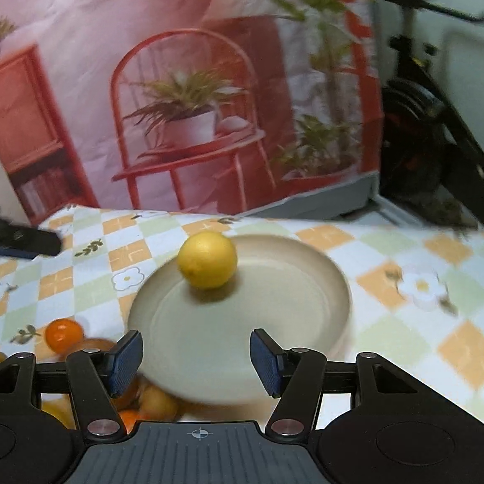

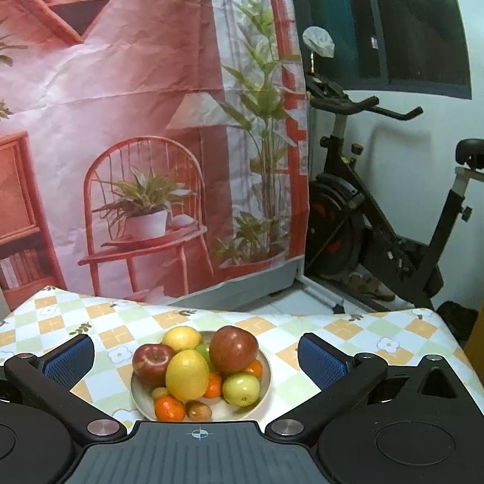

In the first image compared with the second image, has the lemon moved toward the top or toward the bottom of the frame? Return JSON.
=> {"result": "toward the top"}
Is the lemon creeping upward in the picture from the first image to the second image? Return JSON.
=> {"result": "no"}
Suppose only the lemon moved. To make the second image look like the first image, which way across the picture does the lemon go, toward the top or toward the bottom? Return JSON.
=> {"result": "toward the top"}
